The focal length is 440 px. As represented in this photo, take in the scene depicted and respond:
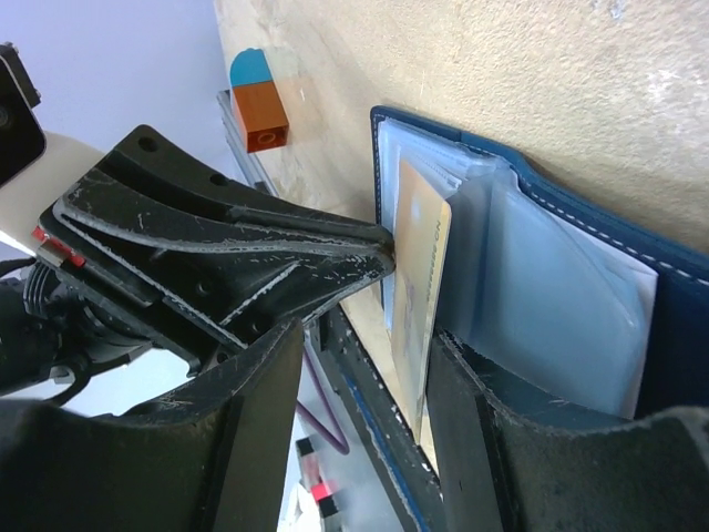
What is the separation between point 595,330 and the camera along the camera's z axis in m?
0.091

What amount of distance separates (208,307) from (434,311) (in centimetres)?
10.3

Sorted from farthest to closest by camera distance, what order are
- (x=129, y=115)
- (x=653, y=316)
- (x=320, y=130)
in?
(x=129, y=115), (x=320, y=130), (x=653, y=316)

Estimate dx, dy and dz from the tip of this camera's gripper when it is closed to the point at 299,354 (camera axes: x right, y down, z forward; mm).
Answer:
(-19, 9, -6)

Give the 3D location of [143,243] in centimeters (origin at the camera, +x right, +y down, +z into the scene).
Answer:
(-8.0, -1.1, 15.7)

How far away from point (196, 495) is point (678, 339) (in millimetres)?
90

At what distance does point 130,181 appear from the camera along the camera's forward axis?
7.03 inches

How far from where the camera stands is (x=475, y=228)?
0.116m

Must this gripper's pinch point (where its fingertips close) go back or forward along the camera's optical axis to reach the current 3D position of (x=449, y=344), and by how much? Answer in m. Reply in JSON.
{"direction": "back", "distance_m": 0.036}

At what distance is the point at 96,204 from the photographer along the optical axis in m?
0.155

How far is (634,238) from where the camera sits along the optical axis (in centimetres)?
8.7

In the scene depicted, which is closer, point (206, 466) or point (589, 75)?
point (206, 466)

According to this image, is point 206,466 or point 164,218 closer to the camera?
point 206,466

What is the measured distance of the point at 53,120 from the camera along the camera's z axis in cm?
50.7

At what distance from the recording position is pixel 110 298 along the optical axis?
175mm

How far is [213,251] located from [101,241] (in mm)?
41

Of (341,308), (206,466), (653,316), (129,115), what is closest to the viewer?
(206,466)

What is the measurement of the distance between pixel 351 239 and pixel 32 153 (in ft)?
0.429

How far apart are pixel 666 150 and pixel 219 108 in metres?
0.599

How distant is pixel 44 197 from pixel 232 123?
435 millimetres

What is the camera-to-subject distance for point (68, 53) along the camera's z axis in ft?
1.544

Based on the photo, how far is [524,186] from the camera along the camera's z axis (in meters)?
0.109

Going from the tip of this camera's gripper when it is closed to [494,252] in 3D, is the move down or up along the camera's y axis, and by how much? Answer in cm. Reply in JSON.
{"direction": "up", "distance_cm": 2.3}

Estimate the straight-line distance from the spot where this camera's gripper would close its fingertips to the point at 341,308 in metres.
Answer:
0.187

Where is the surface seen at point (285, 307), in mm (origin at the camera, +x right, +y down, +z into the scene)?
(-33, 14, 182)

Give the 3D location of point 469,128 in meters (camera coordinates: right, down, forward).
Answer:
(0.032, -0.044, 0.131)
